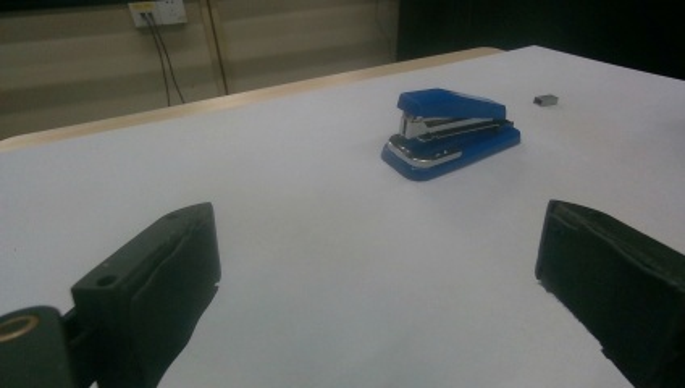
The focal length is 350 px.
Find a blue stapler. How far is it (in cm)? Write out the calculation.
Location: (458, 130)
Opposite edges: (384, 149), (498, 103)
Span in the image = sqrt((498 - 384)^2 + (149 - 103)^2) = 123 px
Actual span: about 11.0 cm
Distance = focal length * actual span / span in the image = 350 * 11.0 / 123 = 31.3 cm
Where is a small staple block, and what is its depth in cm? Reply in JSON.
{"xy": [548, 101], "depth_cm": 40.3}
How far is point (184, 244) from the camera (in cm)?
7.1
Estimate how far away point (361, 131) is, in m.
0.358
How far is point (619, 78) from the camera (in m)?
0.474
